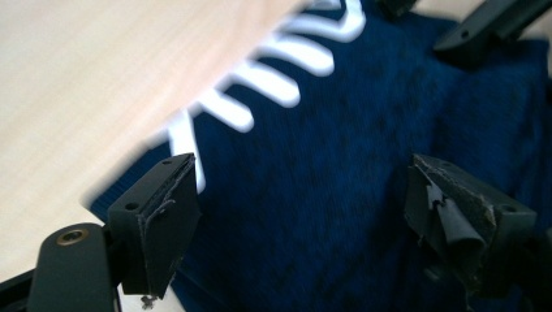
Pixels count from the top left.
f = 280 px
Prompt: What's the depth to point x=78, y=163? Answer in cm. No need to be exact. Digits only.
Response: 16

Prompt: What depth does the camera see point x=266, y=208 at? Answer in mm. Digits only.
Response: 134

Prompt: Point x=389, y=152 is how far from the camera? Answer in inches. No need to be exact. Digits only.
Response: 6

